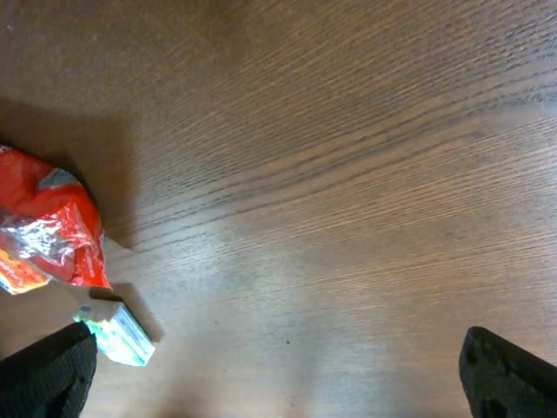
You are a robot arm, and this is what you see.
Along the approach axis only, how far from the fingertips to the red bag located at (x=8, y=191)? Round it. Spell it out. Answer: Seventeen centimetres
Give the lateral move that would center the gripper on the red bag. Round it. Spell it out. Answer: Left by eighteen centimetres
